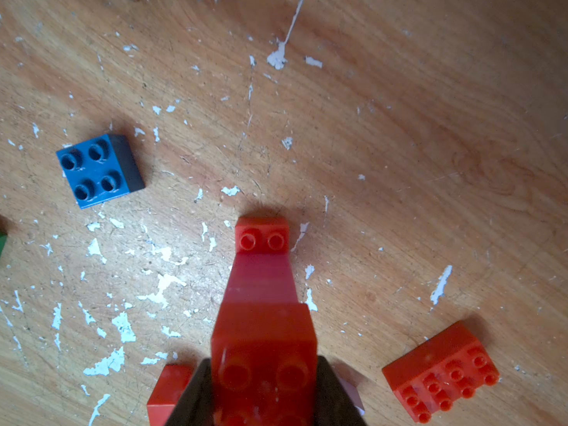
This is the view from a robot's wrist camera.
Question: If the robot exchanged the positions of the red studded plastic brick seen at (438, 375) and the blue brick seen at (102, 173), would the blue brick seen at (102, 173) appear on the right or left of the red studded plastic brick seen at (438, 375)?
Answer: right

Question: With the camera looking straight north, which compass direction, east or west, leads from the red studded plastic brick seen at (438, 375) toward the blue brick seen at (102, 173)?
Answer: west

